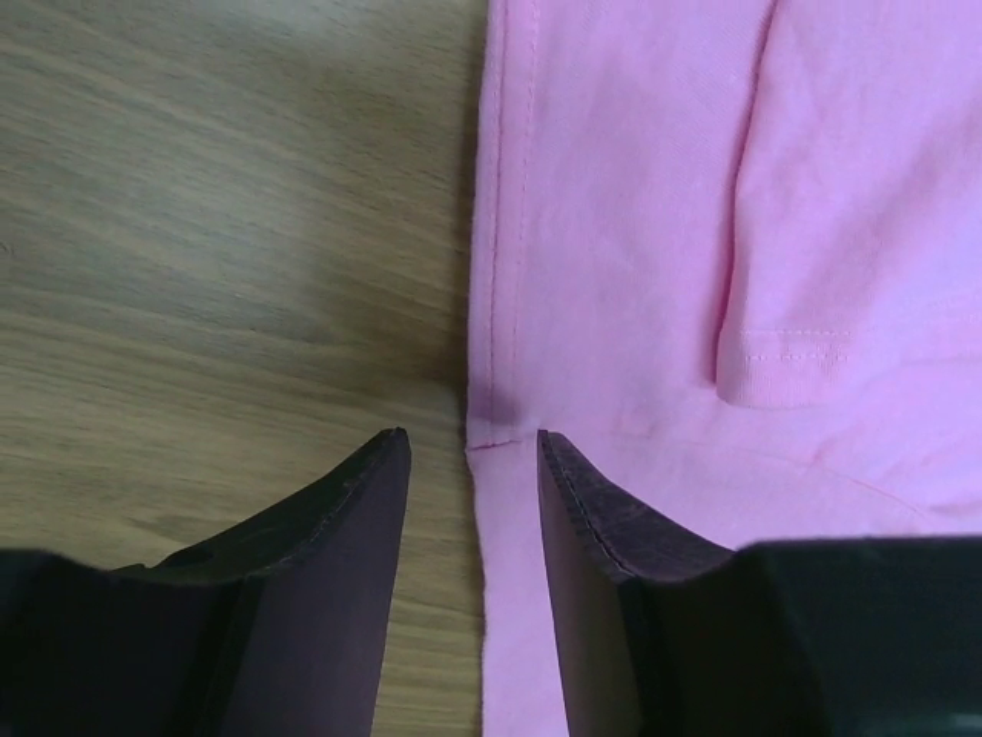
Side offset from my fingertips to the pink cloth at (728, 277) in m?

Right by 0.068 m.

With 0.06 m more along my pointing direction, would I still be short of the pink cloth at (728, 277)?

No.

